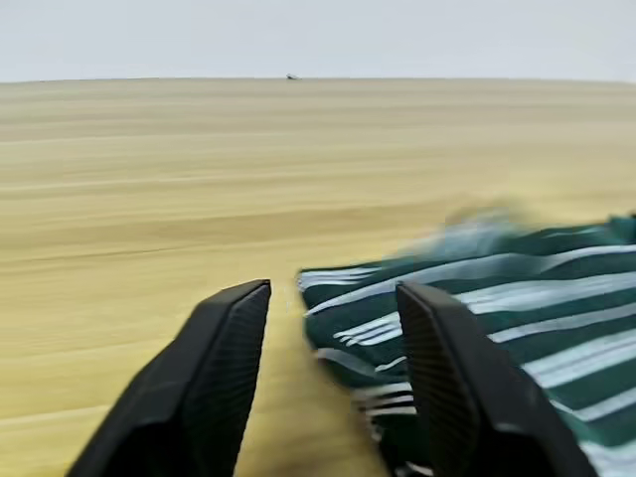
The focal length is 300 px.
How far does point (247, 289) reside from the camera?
8.4cm

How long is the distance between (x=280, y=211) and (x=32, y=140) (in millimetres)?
309

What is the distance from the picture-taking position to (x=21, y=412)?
4.41 inches

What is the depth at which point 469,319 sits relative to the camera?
0.224 ft

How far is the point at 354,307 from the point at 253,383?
0.082 m

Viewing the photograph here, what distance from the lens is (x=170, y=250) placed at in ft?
0.631

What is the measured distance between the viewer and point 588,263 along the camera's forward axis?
0.612 ft

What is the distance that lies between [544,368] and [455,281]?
0.058 m

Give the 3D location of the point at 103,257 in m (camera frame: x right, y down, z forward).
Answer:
(-0.134, 0.000, 0.184)

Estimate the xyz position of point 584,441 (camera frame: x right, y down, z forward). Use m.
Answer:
(0.100, 0.070, 0.113)

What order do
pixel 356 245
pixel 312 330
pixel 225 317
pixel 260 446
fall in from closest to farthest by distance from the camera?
pixel 225 317
pixel 260 446
pixel 312 330
pixel 356 245

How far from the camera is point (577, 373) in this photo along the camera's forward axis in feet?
0.432

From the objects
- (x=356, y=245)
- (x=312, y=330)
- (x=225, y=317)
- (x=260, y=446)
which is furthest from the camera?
(x=356, y=245)

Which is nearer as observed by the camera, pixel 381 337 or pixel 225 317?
pixel 225 317

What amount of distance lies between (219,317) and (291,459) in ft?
0.225

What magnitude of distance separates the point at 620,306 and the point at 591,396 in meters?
0.068

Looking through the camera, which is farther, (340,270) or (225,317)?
(340,270)

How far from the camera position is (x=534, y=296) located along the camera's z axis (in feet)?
0.539

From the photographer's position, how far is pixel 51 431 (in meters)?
0.108

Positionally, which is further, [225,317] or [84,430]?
[84,430]

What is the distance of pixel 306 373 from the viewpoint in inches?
5.08

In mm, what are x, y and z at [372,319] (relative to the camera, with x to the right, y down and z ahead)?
(24, 31, 150)

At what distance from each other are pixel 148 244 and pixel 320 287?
0.387 feet
